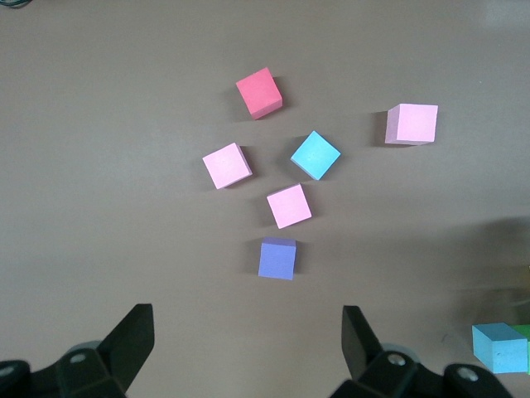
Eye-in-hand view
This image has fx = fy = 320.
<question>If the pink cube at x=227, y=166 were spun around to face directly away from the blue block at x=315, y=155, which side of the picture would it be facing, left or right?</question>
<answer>left</answer>
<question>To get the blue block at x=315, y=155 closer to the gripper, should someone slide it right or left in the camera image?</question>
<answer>left</answer>
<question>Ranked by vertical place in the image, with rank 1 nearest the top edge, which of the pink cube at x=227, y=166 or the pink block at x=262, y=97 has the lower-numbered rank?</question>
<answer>the pink block</answer>
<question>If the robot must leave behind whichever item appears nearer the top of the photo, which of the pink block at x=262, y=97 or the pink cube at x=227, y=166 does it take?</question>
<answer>the pink cube</answer>
